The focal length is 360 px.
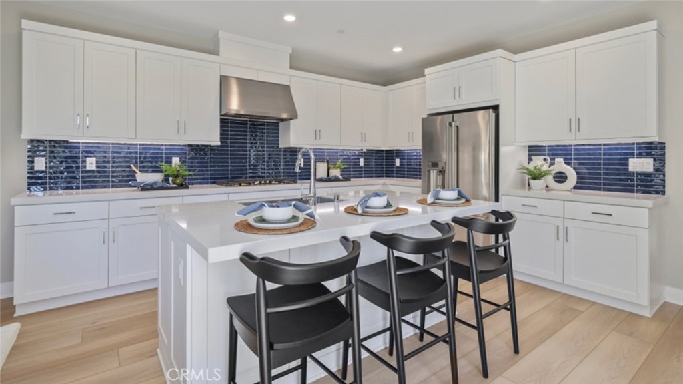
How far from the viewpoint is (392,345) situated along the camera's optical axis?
2.19 m

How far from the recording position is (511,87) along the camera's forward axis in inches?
146

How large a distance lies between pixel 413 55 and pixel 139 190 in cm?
357

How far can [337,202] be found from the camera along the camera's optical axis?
7.48ft

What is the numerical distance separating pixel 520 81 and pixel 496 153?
798mm

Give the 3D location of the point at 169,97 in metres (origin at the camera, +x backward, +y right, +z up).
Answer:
(-3.50, -1.69, 0.93)

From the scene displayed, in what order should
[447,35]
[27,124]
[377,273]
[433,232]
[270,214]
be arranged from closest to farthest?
1. [270,214]
2. [377,273]
3. [433,232]
4. [27,124]
5. [447,35]

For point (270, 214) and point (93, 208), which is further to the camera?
point (93, 208)

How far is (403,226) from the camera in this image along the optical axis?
179 cm

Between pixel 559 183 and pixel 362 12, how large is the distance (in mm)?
2555

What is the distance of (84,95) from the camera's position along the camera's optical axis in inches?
122

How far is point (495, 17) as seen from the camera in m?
3.44

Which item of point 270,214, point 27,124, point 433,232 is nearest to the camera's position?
point 270,214

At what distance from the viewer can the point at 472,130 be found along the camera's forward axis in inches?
147

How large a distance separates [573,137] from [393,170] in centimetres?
270

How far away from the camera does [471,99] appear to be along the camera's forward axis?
381 cm

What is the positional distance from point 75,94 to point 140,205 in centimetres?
109

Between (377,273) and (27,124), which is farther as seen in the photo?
(27,124)

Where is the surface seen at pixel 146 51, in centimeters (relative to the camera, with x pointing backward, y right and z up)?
(-336, -184, 133)

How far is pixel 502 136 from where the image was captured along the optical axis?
3.61 metres

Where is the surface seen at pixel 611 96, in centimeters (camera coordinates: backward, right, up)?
(-305, 232, 82)

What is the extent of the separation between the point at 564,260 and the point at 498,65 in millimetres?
1968

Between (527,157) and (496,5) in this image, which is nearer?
(496,5)
